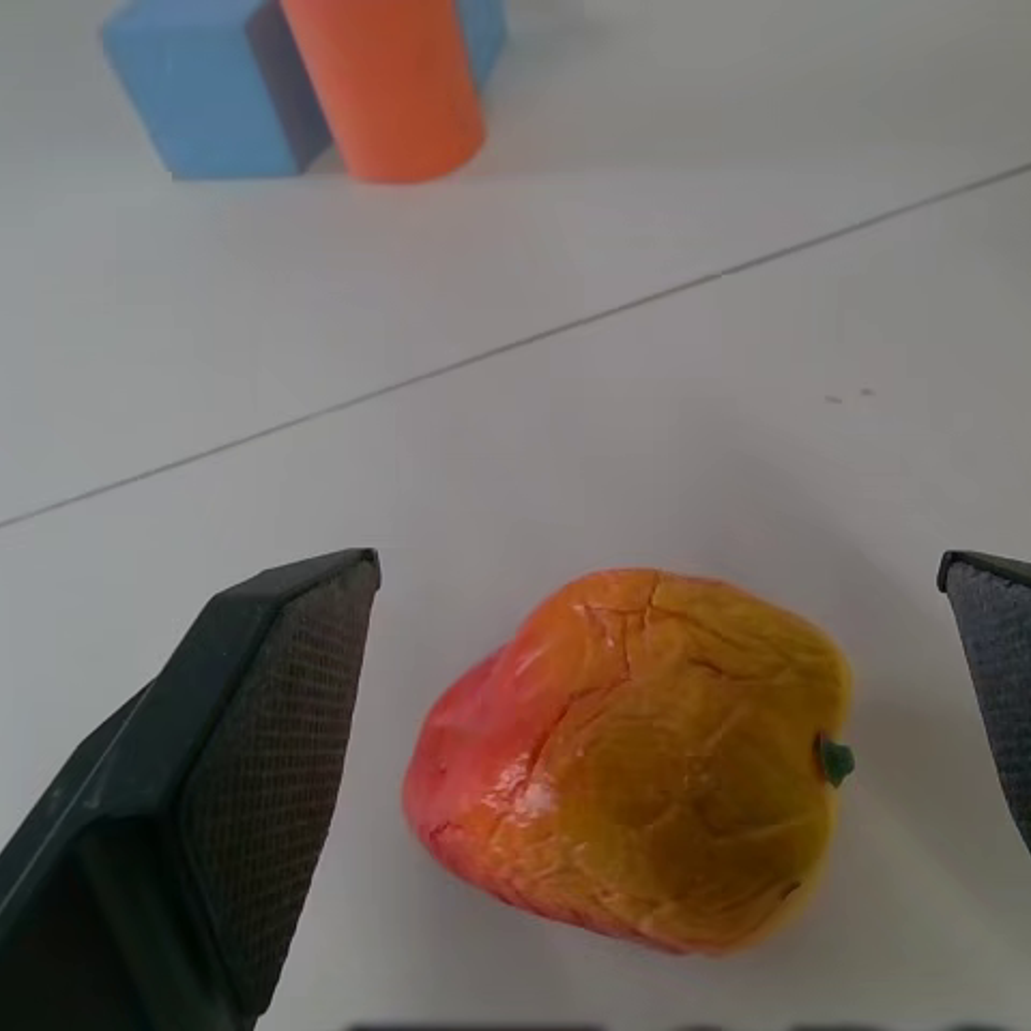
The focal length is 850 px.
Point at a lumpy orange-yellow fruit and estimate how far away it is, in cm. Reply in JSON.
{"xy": [630, 774], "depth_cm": 10.5}
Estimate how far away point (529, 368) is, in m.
0.216
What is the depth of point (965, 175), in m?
0.241
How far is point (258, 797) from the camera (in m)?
0.069
